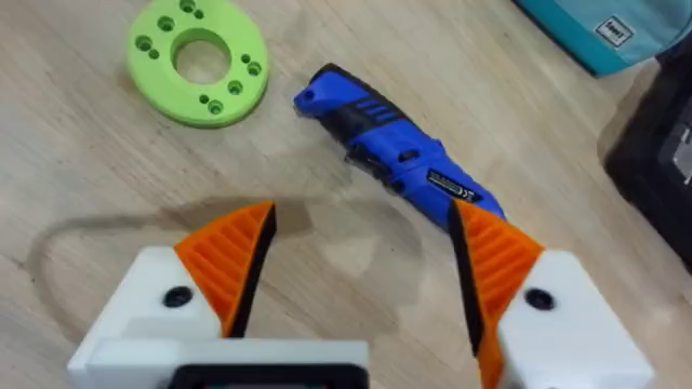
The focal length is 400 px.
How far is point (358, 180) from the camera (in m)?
0.318
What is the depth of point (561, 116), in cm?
39.2
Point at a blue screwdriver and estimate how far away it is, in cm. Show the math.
Location: (395, 162)
Opposite edges: (380, 181), (421, 131)
Apparent size = sqrt((421 - 380)**2 + (181 - 131)**2) = 65 px
Physical size ~ 4.9 cm
Distance from the camera = focal length * physical size / apparent size = 400 * 4.9 / 65 = 30.2 cm
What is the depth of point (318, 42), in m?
0.310
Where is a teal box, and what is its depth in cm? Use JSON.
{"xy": [606, 31], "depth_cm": 36.6}
